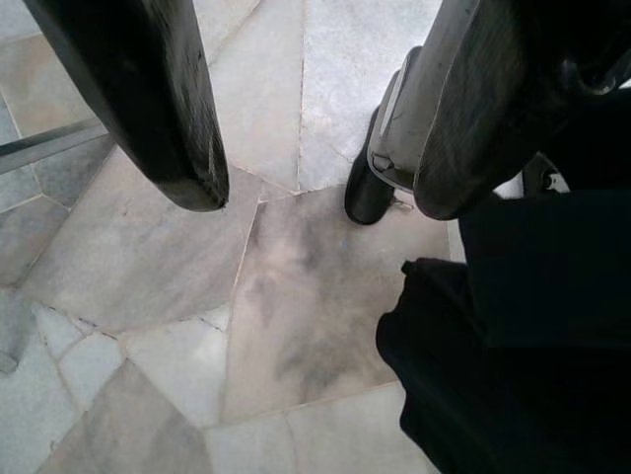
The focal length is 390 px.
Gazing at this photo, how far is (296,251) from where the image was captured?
620 millimetres

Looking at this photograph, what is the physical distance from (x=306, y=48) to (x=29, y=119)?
0.446 metres

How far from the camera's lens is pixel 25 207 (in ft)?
2.025

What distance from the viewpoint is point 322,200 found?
24.12 inches

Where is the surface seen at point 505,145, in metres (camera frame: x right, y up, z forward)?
(0.033, 0.017, 0.068)

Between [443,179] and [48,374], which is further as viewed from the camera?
[48,374]

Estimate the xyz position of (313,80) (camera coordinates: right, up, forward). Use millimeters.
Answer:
(-1, 256, 605)

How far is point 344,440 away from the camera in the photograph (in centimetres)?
63.5

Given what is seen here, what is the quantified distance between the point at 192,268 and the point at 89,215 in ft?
0.600

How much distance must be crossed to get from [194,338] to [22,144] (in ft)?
1.163

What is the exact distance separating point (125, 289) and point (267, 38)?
456mm

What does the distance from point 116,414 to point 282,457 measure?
281 mm

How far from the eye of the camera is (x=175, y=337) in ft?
2.087

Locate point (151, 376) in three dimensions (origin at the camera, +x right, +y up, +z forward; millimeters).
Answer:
(-265, -213, 641)

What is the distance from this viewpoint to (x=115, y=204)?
0.621m

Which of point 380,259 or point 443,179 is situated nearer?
point 443,179

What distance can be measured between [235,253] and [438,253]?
0.319m

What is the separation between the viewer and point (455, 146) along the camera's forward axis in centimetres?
7.8

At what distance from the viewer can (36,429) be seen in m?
0.649

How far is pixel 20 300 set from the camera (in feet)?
2.075
